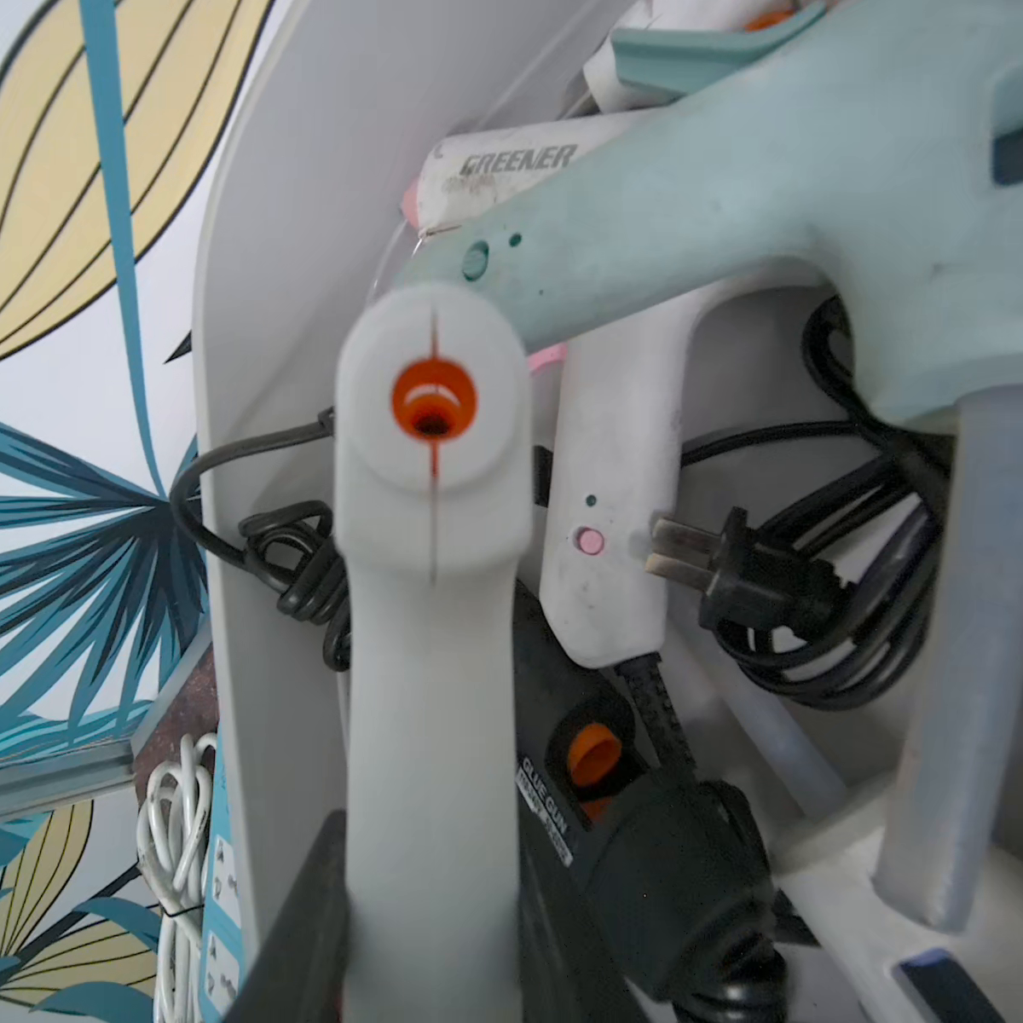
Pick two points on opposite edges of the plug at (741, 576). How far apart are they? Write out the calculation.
Physical size ≈ 2.2 cm
Edge pixels: (709, 628), (762, 543)
Size in pixels = √((762 - 709)² + (628 - 543)²) = 100 px
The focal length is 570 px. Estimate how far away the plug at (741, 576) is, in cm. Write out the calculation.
Distance = focal length · physical size / size in pixels = 570 · 2.2 / 100 = 12.5 cm
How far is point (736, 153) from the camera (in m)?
0.109
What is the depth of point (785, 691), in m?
0.129
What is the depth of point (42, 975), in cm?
42.6
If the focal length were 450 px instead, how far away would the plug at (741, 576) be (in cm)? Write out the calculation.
Distance = focal length · physical size / size in pixels = 450 · 2.2 / 100 = 9.9 cm
